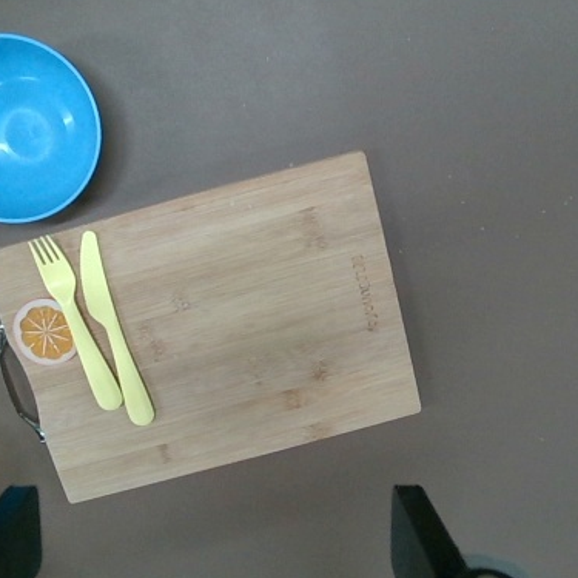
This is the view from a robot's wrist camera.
Q1. lateral delta fingertips to the cutting board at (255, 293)
A1. 0.010 meters to the right

Q2. How deep is the cutting board relative to the fingertips, in the gripper's pointing direction?
A. 0.738 meters B. 1.084 meters C. 0.502 meters D. 0.342 meters
A2. D

Q3. Which way, up or down in the wrist camera picture, should the jaws move so they point straight at the cutting board?
A. down B. up
A3. B

